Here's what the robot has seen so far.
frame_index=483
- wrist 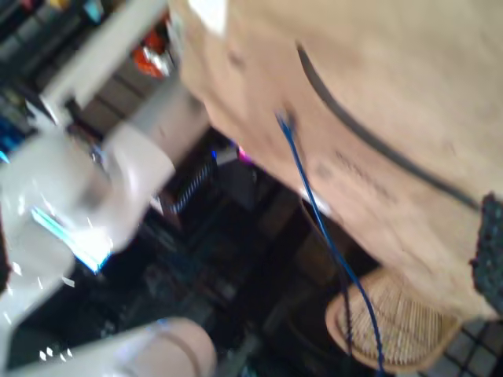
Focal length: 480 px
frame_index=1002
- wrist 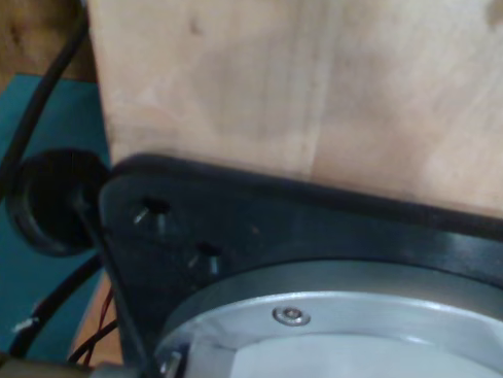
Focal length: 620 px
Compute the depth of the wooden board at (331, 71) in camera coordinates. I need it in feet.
Roughly 0.3 feet.

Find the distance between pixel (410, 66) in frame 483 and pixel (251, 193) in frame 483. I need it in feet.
The distance is about 5.5 feet.

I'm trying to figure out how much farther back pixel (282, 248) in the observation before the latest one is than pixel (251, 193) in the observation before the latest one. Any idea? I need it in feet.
Estimated 2.1 feet.

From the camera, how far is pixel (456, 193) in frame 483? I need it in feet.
That's 1.5 feet.

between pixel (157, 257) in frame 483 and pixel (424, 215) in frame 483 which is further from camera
It's pixel (157, 257) in frame 483.

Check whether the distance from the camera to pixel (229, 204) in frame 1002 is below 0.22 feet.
no

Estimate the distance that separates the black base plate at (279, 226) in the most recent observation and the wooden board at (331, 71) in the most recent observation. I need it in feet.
It comes to 0.1 feet.

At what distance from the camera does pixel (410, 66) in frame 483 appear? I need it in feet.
Depth: 1.2 feet.

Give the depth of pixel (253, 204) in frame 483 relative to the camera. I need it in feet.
Pixel (253, 204) in frame 483 sits about 7.0 feet away.

